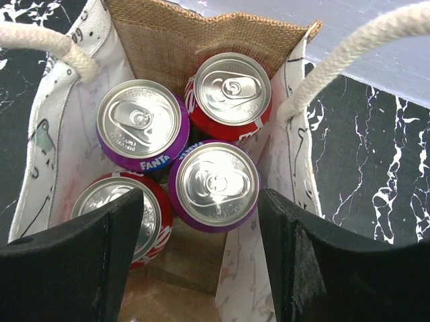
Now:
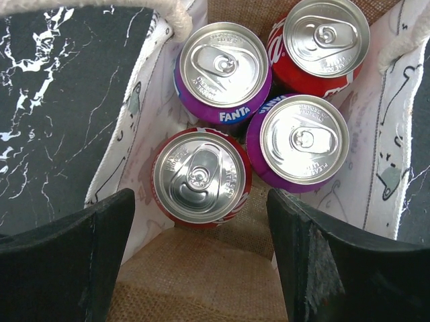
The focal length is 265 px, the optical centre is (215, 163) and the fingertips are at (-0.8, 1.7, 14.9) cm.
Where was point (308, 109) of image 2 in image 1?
[221, 155]
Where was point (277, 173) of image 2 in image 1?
[193, 216]
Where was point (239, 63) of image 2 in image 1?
[154, 116]
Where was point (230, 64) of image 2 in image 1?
[146, 117]
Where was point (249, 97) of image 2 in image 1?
[167, 146]
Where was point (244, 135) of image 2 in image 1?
[166, 180]
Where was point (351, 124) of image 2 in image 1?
[273, 168]
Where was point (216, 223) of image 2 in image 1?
[142, 261]
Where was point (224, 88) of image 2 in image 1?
[141, 139]
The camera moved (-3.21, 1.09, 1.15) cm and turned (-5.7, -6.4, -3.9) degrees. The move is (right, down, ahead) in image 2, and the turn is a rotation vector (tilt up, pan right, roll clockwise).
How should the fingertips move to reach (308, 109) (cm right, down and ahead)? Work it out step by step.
Same point in image 1: (221, 155)
Lens distortion: small
Corrected for the turn = (221, 155) rotated by (5.7, 6.4, 3.9) degrees = (252, 130)
Shift in x = 252 - 308 = -56 px
Pixels from centre = 252 - 215 = 37 px
Depth = (focal length * move right - pixels from centre * move ahead) / shift = (265 * (-3.21) - 37 * 1.15) / (-56) = (-850.65 - 42.55) / (-56) = -893.2 / (-56) = 16.0 cm
Right of the camera = (x - centre x) * depth / focal length = (308 - 215) * 16.0 / 265 = 5.6 cm
Down from the camera = (y - centre y) * depth / focal length = (109 - 163) * 16.0 / 265 = -3.3 cm
From the fingertips = (right, down, depth) - fingertips = (5.6, -3.3, 16.0) - (-0.8, 1.7, 14.9) = (6.4, -5.0, 1.1) cm
Between the fingers? no
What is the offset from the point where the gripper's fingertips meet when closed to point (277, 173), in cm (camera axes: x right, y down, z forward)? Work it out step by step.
Same point in image 1: (193, 216)
Lens distortion: small
Corrected for the turn = (193, 216) rotated by (5.7, 6.4, 3.9) degrees = (220, 188)
Shift in x = 220 - 277 = -57 px
Pixels from centre = 220 - 215 = 5 px
Depth = (focal length * move right - pixels from centre * move ahead) / shift = (265 * (-3.21) - 5 * 1.15) / (-57) = (-850.65 - 5.75) / (-57) = -856.4 / (-57) = 15.0 cm
Right of the camera = (x - centre x) * depth / focal length = (277 - 215) * 15.0 / 265 = 3.5 cm
Down from the camera = (y - centre y) * depth / focal length = (173 - 163) * 15.0 / 265 = 0.6 cm
From the fingertips = (right, down, depth) - fingertips = (3.5, 0.6, 15.0) - (-0.8, 1.7, 14.9) = (4.3, -1.1, 0.1) cm
Between the fingers? maybe
